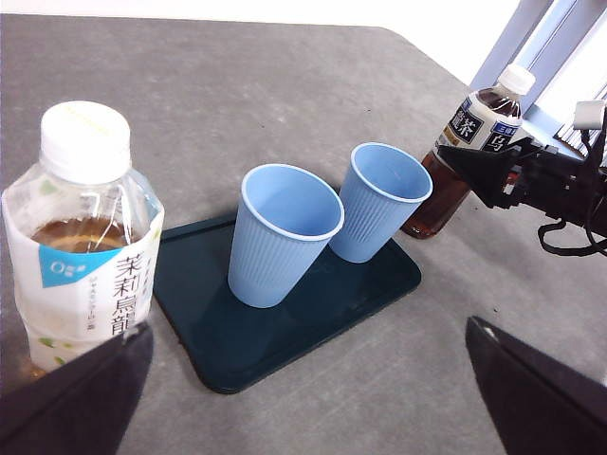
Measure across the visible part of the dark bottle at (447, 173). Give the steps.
Actual size ≈ 21.2 cm
Edge pixels: (406, 231), (523, 69)
Apparent size = √((523 - 406)² + (231 - 69)²) = 200 px
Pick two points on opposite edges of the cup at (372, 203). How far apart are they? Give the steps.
Actual size ≈ 7.1 cm
Edge pixels: (345, 178), (399, 227)
Apparent size = √((399 - 345)² + (227 - 178)²) = 73 px
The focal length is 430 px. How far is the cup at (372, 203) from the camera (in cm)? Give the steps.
Distance from the camera = focal length · actual size / apparent size = 430 · 7.1 / 73 = 41.8 cm
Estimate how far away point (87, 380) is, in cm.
9.2
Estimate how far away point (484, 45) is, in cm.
152.1
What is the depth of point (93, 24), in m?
0.623
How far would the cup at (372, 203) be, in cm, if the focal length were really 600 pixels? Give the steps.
Distance from the camera = focal length · actual size / apparent size = 600 · 7.1 / 73 = 58.4 cm
